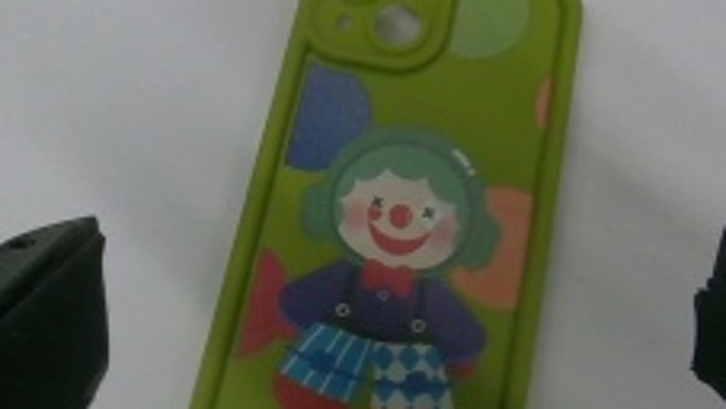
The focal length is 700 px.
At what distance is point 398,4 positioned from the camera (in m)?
0.19

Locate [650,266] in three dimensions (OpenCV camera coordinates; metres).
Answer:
(0.073, 0.016, 0.179)

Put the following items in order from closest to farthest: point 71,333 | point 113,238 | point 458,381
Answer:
point 71,333, point 458,381, point 113,238

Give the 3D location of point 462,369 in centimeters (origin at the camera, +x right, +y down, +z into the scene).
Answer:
(2.3, 3.8, 16.1)

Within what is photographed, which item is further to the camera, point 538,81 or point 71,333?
point 538,81

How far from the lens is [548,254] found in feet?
0.55

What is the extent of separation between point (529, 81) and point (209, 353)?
106 millimetres

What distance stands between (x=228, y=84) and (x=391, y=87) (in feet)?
0.15

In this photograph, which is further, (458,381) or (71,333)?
(458,381)

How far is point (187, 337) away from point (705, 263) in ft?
0.44

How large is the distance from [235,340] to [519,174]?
81 mm

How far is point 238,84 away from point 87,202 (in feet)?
0.17

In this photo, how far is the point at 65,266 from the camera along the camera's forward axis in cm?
7.7

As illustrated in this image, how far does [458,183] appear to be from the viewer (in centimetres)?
17.4

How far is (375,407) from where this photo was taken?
159mm

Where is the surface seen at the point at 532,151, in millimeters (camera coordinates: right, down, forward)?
(42, -13, 177)

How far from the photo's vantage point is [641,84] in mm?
194

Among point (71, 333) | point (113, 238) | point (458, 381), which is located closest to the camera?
point (71, 333)

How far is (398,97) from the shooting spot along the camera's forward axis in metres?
0.18

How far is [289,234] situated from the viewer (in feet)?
0.56

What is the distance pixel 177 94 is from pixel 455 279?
9.2 centimetres

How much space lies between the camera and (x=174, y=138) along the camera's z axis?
0.19 metres

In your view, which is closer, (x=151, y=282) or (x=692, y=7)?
(x=151, y=282)
